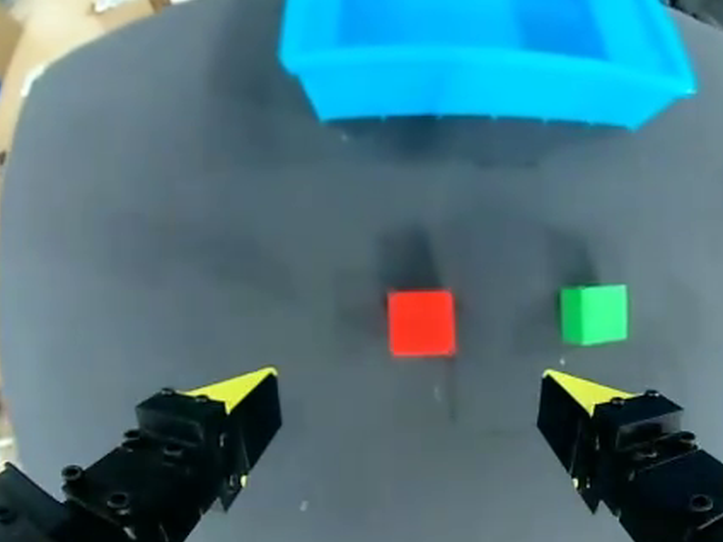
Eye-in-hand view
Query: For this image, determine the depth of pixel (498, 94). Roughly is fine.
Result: about 0.17m
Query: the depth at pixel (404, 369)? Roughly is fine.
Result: about 0.20m
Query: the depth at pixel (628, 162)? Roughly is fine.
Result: about 0.19m
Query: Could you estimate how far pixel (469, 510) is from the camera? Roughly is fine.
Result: about 0.19m
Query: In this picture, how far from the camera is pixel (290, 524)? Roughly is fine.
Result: about 0.20m
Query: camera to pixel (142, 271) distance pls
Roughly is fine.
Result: about 0.22m
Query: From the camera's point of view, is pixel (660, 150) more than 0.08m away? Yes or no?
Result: yes
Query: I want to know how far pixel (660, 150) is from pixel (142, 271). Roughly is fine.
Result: about 0.38m
